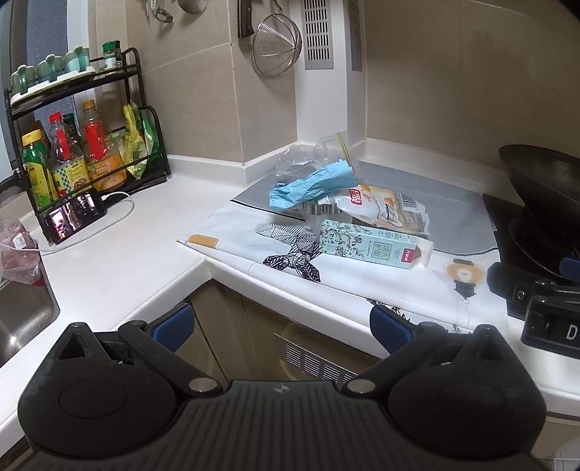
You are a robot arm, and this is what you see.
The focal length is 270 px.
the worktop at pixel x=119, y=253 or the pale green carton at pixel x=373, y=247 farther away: The worktop.
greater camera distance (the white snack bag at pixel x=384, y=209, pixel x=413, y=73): Pixel x=413, y=73.
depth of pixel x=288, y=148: 69 cm.
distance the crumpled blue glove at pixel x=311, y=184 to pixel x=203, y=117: 37 cm.
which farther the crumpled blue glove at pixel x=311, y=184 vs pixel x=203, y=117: Pixel x=203, y=117.
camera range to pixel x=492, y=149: 54 cm.
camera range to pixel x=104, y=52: 48 cm.
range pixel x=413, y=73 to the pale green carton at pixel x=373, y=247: 56 cm.
